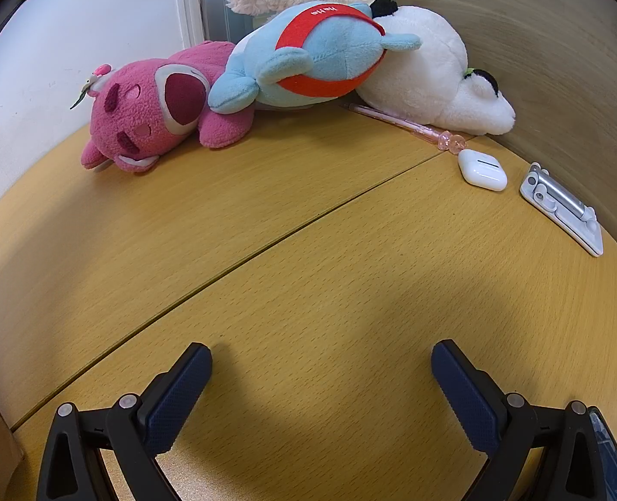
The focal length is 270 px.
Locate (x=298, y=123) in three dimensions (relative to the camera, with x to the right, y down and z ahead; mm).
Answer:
(-12, -136, 262)

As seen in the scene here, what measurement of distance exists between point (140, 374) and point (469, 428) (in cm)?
15.0

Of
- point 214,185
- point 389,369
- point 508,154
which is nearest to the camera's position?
point 389,369

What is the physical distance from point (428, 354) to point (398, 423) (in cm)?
3.6

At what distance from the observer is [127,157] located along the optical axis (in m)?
0.215

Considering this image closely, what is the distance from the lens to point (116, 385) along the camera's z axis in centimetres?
10.2

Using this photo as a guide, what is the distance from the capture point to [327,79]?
17.6 centimetres

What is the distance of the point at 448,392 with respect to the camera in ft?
0.268

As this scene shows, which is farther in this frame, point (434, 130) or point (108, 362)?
point (434, 130)

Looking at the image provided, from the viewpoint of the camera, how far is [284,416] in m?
0.097

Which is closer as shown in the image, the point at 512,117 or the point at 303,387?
the point at 303,387

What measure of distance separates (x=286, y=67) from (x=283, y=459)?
0.730ft

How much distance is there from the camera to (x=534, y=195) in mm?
167

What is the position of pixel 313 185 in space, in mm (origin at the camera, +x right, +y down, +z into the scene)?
(4, -47, 189)

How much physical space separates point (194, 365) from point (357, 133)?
238 mm

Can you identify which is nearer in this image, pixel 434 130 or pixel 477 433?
pixel 477 433

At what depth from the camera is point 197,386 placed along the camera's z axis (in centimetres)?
9.0

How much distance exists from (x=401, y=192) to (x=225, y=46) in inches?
13.40

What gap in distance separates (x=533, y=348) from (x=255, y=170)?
0.232 m

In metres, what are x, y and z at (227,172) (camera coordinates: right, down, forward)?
(-0.068, -0.066, 0.209)

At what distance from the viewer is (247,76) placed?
0.608 ft

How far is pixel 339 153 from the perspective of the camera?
21.6cm

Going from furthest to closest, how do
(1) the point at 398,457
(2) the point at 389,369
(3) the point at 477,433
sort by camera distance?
(2) the point at 389,369, (1) the point at 398,457, (3) the point at 477,433
